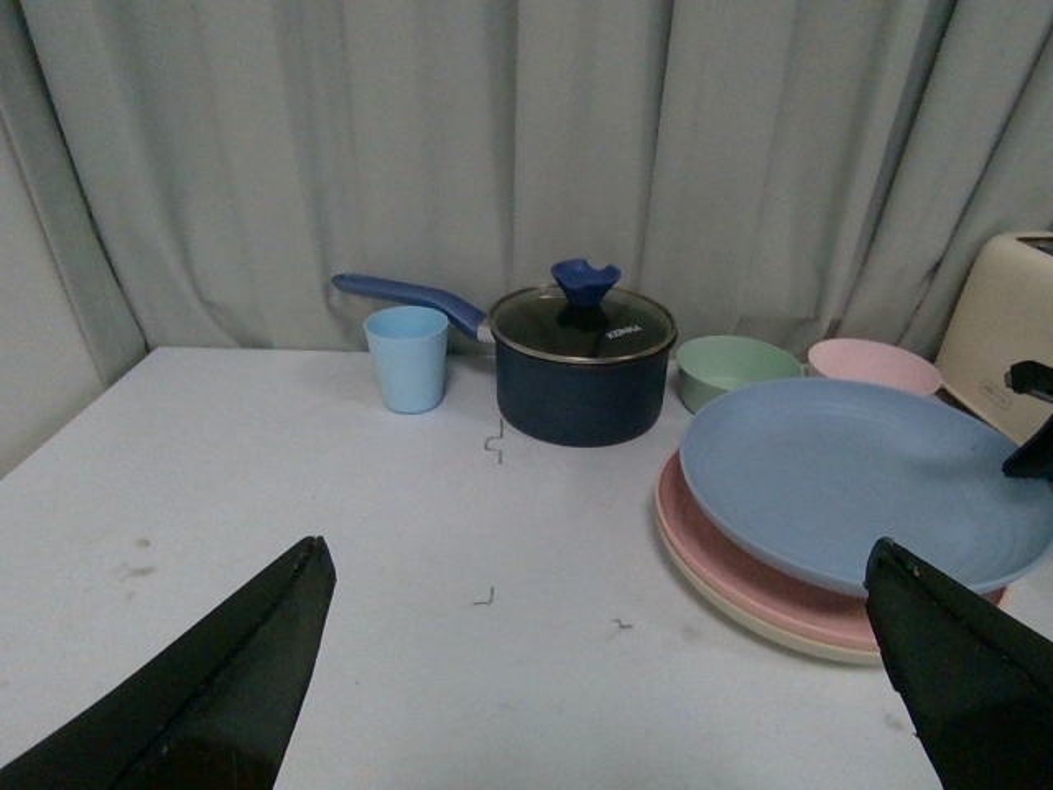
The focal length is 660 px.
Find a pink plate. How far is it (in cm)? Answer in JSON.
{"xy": [816, 621], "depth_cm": 37.7}
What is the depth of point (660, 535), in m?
0.481
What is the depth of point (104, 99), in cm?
55.4
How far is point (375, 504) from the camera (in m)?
0.510
